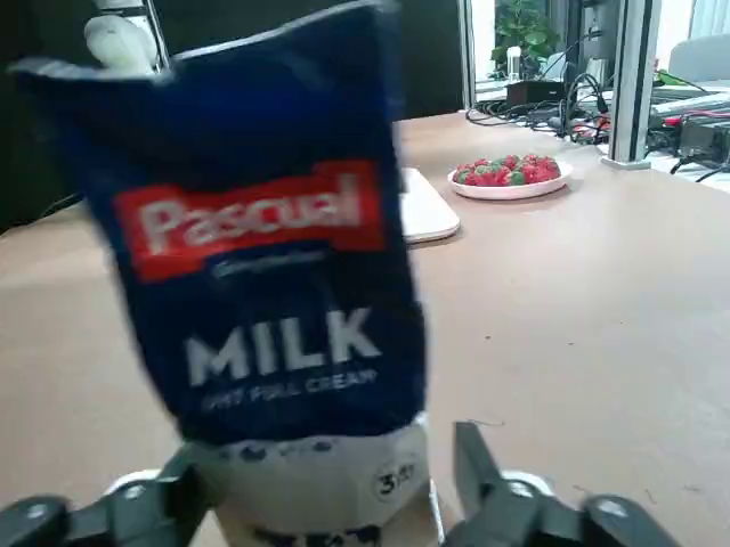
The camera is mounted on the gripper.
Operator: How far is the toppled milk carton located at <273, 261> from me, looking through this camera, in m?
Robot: approximately 0.089 m
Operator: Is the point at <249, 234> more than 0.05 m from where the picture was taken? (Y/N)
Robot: Y
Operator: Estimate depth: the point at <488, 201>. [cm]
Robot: approximately 62.7 cm
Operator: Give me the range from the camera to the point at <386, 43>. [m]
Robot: approximately 0.077 m
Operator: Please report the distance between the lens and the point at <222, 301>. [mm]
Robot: approximately 89 mm
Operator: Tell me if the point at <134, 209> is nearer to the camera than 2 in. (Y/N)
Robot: N
